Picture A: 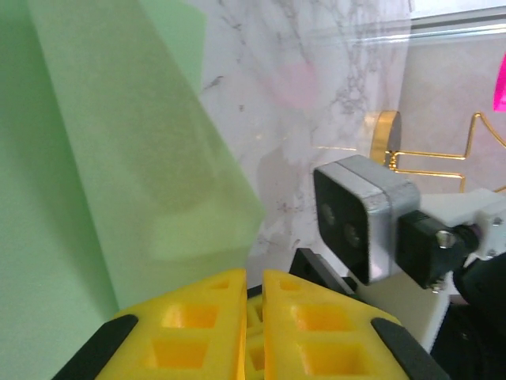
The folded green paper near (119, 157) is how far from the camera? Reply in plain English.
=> The camera depth at the folded green paper near (119, 157) is 10.2 centimeters.
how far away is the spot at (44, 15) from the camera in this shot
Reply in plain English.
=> The spot at (44, 15) is at a depth of 7.8 centimeters.
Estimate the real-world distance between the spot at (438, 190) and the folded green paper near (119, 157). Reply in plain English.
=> The spot at (438, 190) and the folded green paper near (119, 157) are 63.2 centimeters apart.
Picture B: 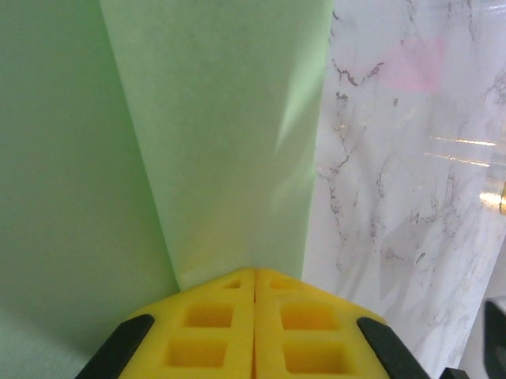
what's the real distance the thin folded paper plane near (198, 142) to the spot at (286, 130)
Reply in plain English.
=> A string stretched from the thin folded paper plane near (198, 142) to the spot at (286, 130) would measure 2.7 centimeters.
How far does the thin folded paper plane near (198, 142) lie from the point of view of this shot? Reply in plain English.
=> The camera depth at the thin folded paper plane near (198, 142) is 6.8 centimeters.
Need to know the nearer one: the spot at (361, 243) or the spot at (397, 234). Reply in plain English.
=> Measured from the camera, the closer of the spot at (361, 243) and the spot at (397, 234) is the spot at (361, 243).
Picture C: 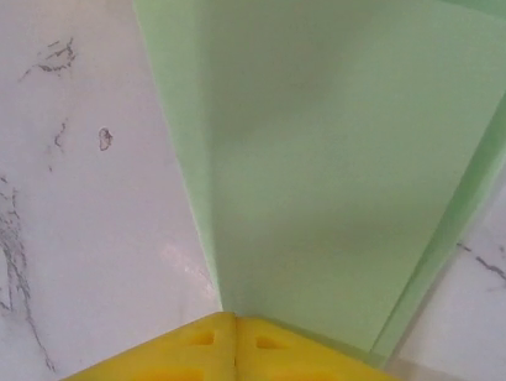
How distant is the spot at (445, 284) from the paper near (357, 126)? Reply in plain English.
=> The actual distance between the paper near (357, 126) and the spot at (445, 284) is close to 2.9 centimeters.
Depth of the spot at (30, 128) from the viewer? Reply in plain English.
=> The camera's distance to the spot at (30, 128) comes out to 12.4 centimeters.
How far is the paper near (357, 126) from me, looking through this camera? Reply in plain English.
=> The camera depth at the paper near (357, 126) is 8.4 centimeters.
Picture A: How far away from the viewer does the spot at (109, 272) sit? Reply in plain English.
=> The distance between the lens and the spot at (109, 272) is 10.5 centimeters.
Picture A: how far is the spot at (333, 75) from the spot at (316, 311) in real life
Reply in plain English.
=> From the spot at (316, 311) to the spot at (333, 75) it is 23.7 centimeters.
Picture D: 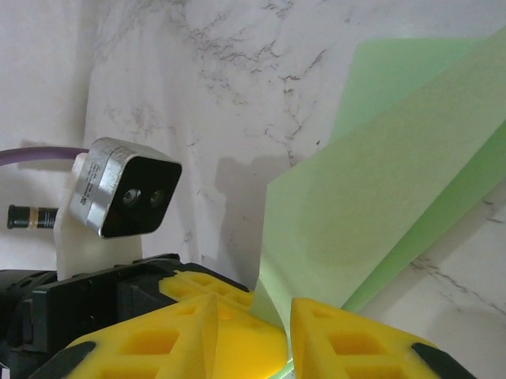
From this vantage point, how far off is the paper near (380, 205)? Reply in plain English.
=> The paper near (380, 205) appears at a camera distance of 10.8 centimeters.
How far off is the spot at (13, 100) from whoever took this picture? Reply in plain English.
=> The camera's distance to the spot at (13, 100) comes out to 57.0 centimeters.
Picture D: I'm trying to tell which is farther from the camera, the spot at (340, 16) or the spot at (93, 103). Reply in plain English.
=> Checking the spot at (340, 16) against the spot at (93, 103), the farther from the camera turns out to be the spot at (93, 103).
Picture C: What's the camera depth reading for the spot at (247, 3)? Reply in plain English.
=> In camera coordinates, the spot at (247, 3) has a depth of 9.2 centimeters.
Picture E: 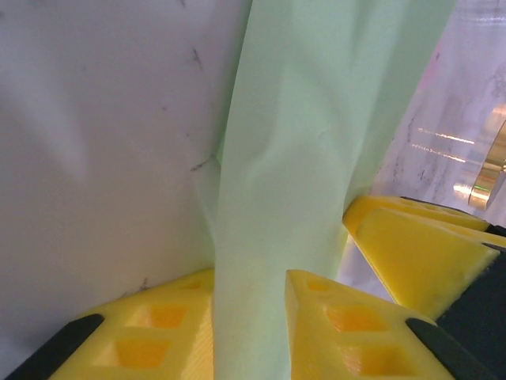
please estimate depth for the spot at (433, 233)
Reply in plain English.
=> The spot at (433, 233) lies at roughly 10.1 centimeters from the camera.
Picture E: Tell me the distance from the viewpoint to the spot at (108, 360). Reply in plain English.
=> The estimated depth of the spot at (108, 360) from the camera is 5.5 centimeters.
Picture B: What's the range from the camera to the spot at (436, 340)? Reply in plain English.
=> The camera sees the spot at (436, 340) at a depth of 32.9 centimeters.
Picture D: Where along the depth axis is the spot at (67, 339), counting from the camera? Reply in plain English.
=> The estimated depth of the spot at (67, 339) from the camera is 12.3 centimeters.
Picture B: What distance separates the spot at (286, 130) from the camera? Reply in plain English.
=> The estimated depth of the spot at (286, 130) from the camera is 8.3 centimeters.
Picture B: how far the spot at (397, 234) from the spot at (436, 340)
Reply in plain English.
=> The distance of the spot at (397, 234) from the spot at (436, 340) is about 24.6 centimeters.
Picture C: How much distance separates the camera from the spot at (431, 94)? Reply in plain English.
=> The spot at (431, 94) has a depth from the camera of 7.7 centimeters.
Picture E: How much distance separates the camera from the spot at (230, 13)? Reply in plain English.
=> Seen from the camera, the spot at (230, 13) lies at a depth of 6.2 centimeters.
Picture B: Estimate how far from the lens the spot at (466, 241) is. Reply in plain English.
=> Seen from the camera, the spot at (466, 241) lies at a depth of 29.8 centimeters.
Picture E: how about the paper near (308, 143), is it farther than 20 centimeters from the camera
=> No.
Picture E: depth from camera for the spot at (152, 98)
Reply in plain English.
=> The spot at (152, 98) has a depth from the camera of 5.7 centimeters.
